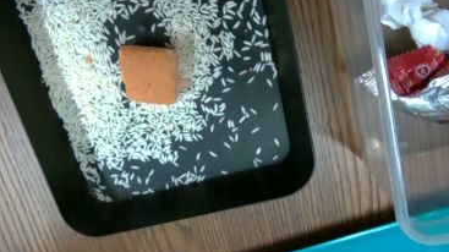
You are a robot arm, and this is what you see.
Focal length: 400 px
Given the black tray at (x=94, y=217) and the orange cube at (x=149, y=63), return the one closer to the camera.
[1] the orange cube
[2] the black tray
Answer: 1
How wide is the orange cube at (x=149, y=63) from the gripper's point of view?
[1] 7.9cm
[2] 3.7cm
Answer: 2
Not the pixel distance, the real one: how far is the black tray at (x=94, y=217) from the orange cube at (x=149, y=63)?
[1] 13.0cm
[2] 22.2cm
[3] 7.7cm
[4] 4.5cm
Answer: 1
